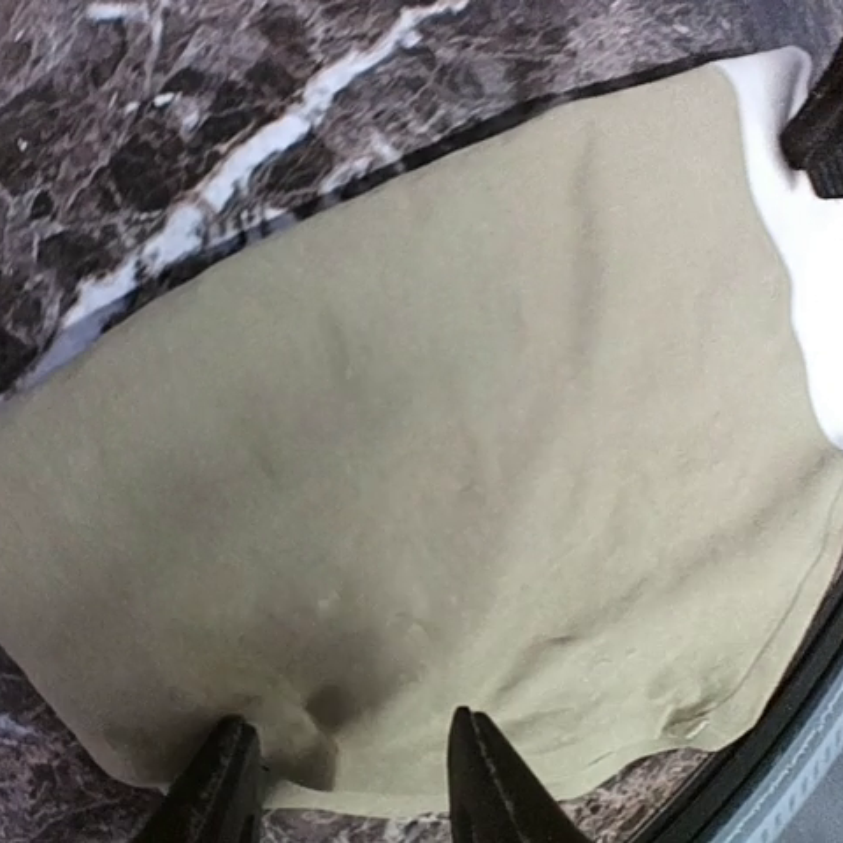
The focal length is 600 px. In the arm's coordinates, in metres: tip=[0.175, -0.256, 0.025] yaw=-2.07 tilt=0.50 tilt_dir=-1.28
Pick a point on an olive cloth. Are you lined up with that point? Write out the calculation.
Olive cloth: at (475, 443)
Spot straight below the gripper: (332, 711)
Error right in the image ≈ 0.028 m
Error up in the image ≈ 0.049 m
Image right, in the arm's axes = (cos(yaw), sin(yaw)) = (cos(-2.07), sin(-2.07)) = (-0.479, -0.878)
Image up, in the arm's axes = (-sin(yaw), cos(yaw)) = (0.878, -0.479)
Move = error right × image right + error up × image up = 0.028 × (-0.479, -0.878) + 0.049 × (0.878, -0.479) = (0.030, -0.048) m
Goal = tip + move = (0.175, -0.256) + (0.030, -0.048) = (0.205, -0.304) m
Distance to move = √(0.030² + (-0.048)²) = 0.057 m
Lined up (within 0.02 m)? 0.057 ≥ 0.02, so no
